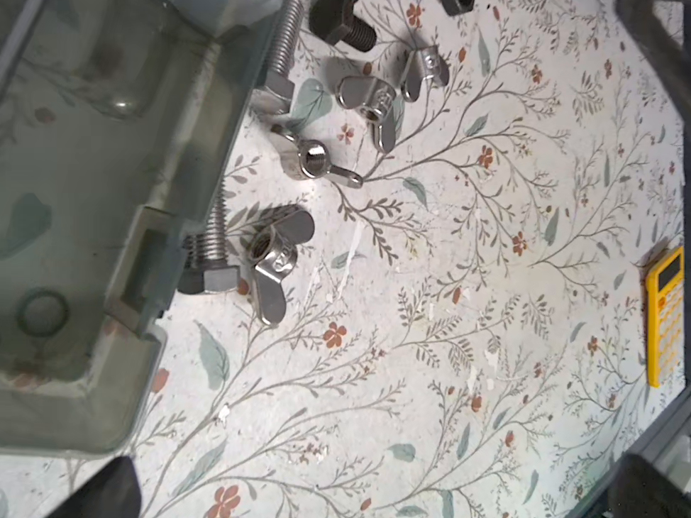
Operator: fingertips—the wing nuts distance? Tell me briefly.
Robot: 190 mm away.
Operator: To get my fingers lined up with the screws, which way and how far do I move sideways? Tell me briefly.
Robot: Roughly 12 mm left for the screws.
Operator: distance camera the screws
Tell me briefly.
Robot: Maybe 230 mm.
